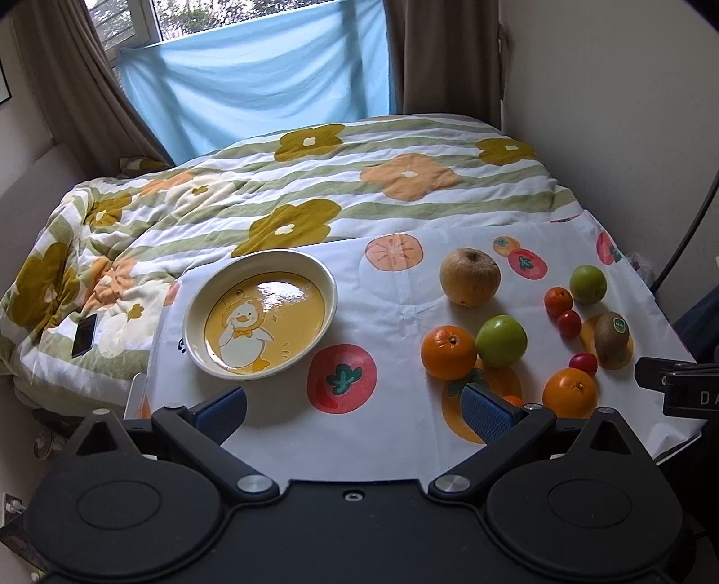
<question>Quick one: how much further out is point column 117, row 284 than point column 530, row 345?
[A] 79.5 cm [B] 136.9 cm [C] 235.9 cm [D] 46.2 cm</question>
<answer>D</answer>
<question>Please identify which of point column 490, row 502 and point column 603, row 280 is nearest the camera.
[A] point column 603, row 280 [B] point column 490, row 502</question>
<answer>B</answer>
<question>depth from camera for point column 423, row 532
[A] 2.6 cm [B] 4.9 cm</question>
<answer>B</answer>
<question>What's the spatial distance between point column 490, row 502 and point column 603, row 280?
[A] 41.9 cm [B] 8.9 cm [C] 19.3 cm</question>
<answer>A</answer>
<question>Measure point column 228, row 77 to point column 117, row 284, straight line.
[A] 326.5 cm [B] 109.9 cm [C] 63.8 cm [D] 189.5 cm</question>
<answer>B</answer>
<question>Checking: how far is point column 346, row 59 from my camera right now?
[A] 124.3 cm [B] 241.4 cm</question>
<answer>A</answer>
